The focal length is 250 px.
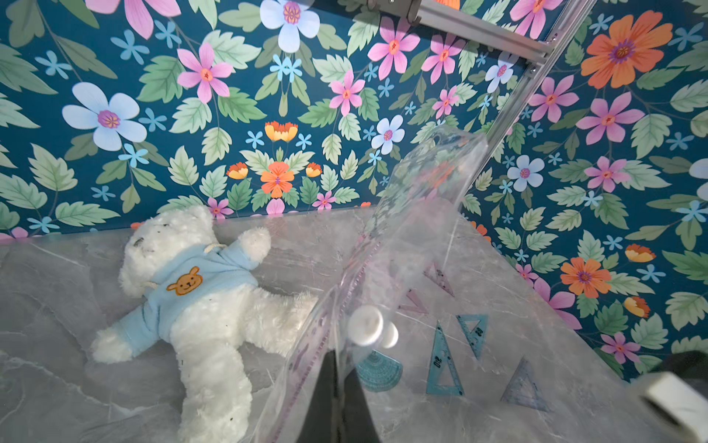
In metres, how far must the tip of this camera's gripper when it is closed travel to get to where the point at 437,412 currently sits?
0.368

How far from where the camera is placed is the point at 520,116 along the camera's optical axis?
25.94 inches

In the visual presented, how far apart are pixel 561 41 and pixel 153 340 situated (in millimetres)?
933

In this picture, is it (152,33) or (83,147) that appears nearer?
(152,33)

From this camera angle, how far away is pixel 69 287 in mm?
352

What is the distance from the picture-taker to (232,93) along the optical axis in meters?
0.396

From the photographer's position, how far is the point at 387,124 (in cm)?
55.7

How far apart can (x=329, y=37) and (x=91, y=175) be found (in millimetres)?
431

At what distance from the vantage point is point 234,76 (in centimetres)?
38.3

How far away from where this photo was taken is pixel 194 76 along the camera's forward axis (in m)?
0.363

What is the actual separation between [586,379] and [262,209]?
726mm

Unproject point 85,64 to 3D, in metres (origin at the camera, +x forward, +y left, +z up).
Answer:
(0.313, 0.326, 0.189)

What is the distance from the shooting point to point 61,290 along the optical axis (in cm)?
34.7

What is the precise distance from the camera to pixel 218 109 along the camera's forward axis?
403 mm

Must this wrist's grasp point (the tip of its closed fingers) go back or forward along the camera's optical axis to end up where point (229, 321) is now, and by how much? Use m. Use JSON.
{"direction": "forward", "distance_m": 0.212}

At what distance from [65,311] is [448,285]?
0.647 metres

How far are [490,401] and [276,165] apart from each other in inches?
21.39

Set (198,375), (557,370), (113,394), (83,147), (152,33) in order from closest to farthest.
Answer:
1. (198,375)
2. (113,394)
3. (152,33)
4. (83,147)
5. (557,370)

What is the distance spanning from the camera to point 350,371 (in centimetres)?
8.0

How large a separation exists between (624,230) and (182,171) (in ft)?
2.928

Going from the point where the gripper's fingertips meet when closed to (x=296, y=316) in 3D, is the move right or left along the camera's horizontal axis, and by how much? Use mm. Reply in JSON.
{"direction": "left", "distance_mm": 54}

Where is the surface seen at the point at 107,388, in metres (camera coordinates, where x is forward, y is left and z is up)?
(0.289, 0.275, -0.182)

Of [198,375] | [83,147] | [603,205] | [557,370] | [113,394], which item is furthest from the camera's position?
[603,205]

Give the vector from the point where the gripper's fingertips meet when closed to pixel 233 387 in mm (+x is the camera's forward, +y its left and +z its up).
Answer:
(168, 116, -114)

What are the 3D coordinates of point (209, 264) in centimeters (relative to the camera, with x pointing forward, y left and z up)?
(32.5, 17.4, -5.2)

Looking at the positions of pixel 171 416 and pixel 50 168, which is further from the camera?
pixel 50 168
